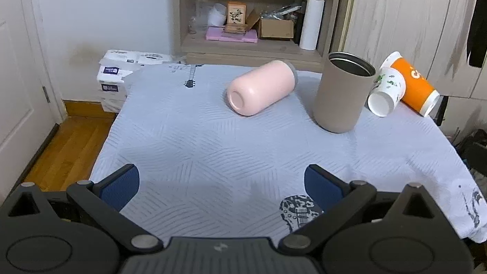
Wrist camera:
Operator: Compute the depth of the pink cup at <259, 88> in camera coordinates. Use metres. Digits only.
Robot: 0.366
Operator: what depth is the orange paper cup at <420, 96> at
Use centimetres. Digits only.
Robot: 39.1
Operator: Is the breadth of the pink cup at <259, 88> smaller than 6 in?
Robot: yep
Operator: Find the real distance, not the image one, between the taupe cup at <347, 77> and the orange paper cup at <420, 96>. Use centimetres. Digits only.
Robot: 24.4
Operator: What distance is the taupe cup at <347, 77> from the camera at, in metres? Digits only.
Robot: 0.303
